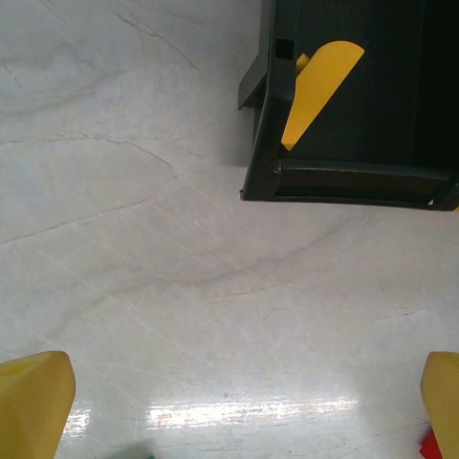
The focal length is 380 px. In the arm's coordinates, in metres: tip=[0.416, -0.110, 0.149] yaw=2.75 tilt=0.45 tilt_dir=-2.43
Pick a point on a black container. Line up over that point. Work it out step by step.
Black container: at (443, 98)
Spot straight below the gripper: (198, 280)
Error right in the picture ~ 0.132 m
Error up in the picture ~ 0.102 m
Picture right, in the arm's axes = (cos(yaw), sin(yaw)) = (cos(2.75), sin(2.75)) = (-0.924, 0.382)
Picture up, in the arm's axes = (-sin(yaw), cos(yaw)) = (-0.382, -0.924)
Move = error right * picture right + error up * picture up = 0.132 * (-0.924, 0.382) + 0.102 * (-0.382, -0.924) = (-0.161, -0.044) m
Goal = tip + move = (0.416, -0.110) + (-0.161, -0.044) = (0.255, -0.154) m
Length of the move = sqrt((-0.161)**2 + (-0.044)**2) = 0.167 m
Lined up before the move (within 0.02 m)? 0.167 >= 0.02, so no
